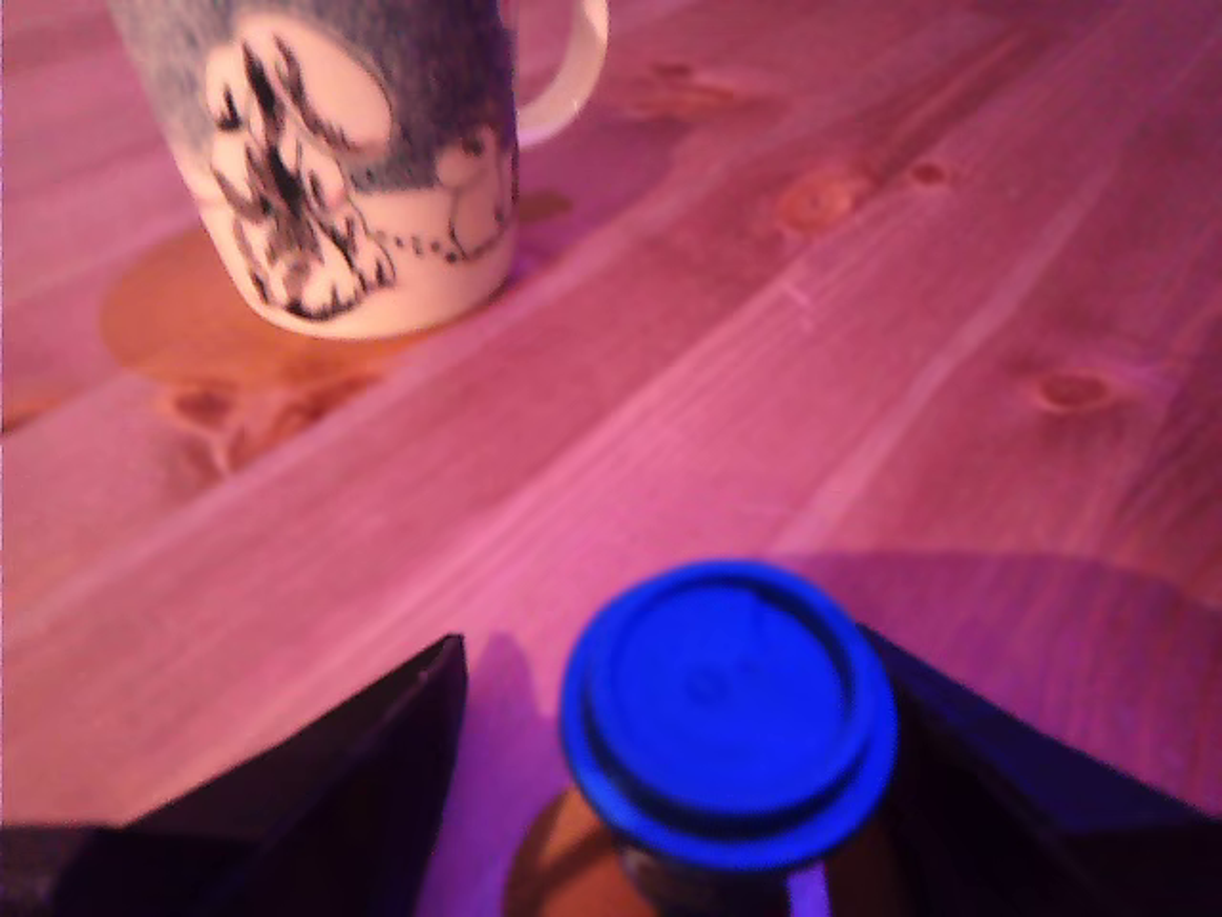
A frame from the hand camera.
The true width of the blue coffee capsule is 35 millimetres.
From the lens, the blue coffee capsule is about 89 millimetres away.
